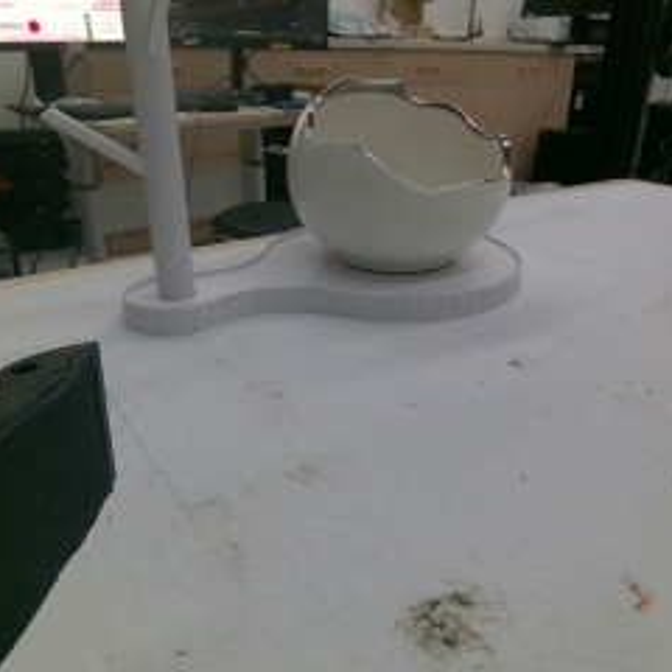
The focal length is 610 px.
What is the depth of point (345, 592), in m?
0.17
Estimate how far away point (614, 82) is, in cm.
163.3
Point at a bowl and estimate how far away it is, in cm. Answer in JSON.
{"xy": [373, 211], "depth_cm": 32.8}
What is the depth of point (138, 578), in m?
0.17
